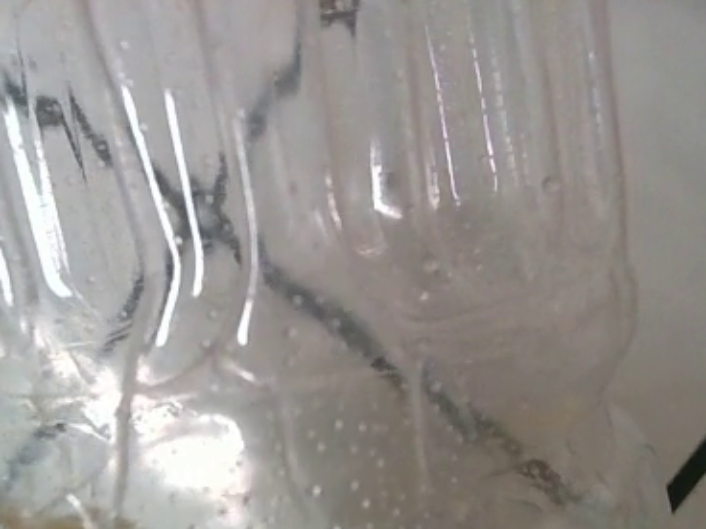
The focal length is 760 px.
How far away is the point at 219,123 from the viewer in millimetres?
139

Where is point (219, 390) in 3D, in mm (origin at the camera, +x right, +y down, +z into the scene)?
(-23, 22, 132)

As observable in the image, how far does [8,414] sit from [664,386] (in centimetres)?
12.1

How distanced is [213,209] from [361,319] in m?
0.03

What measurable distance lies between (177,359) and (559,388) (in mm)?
69

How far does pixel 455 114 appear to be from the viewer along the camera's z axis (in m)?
0.13

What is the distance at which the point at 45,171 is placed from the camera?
144mm

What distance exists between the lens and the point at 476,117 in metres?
0.13

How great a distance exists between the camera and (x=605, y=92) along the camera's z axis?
13.3 cm

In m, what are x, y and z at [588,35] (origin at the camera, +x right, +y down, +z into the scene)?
(0.041, -0.040, 0.133)

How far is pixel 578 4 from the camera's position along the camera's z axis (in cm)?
13.3

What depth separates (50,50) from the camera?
144 millimetres

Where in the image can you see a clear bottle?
(302,307)

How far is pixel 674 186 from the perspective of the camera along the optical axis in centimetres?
13.1

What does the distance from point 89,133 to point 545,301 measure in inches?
3.52
